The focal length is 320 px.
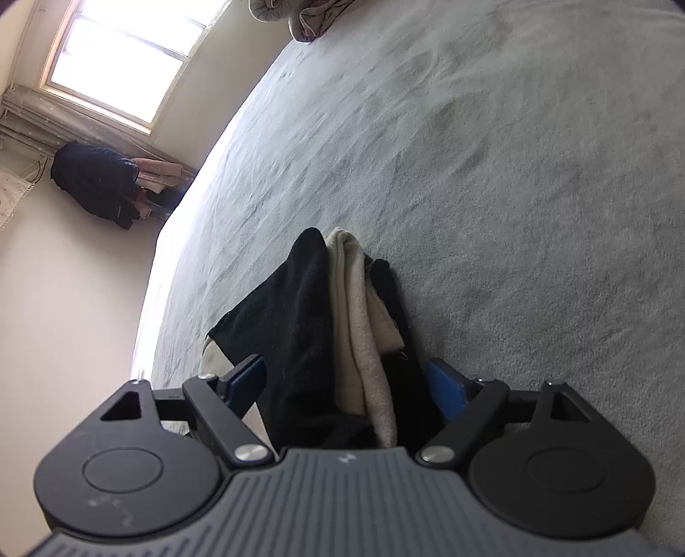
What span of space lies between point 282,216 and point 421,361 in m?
0.256

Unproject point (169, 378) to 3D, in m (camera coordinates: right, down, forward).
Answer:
(-0.353, 0.191, 0.551)

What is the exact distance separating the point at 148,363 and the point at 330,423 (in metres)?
0.959

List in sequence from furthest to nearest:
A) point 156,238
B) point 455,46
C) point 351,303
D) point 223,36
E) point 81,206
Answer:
point 156,238 → point 81,206 → point 223,36 → point 455,46 → point 351,303

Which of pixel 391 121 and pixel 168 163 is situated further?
pixel 168 163

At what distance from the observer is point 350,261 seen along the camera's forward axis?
0.177 meters

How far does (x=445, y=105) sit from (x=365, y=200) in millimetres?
98

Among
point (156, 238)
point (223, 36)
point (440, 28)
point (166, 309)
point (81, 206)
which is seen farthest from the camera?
point (156, 238)

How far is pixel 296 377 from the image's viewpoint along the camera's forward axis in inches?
4.54

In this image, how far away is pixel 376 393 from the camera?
0.370 feet

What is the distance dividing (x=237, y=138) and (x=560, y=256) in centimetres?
94.9

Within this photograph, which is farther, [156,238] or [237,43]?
[156,238]

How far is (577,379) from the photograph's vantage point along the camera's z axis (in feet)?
0.310

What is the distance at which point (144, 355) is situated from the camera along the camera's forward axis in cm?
94.9

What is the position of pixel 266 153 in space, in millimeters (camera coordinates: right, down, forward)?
(-136, -225, 510)

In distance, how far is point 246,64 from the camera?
190.4 cm

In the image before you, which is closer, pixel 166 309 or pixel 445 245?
pixel 445 245

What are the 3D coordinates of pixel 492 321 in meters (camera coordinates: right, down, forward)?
(0.067, 0.018, 0.133)

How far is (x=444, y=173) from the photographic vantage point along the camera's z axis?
18.5 centimetres

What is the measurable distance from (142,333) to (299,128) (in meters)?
1.168

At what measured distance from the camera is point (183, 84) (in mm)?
1910

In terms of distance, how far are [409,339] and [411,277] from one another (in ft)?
0.121

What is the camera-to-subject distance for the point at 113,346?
174.8 centimetres
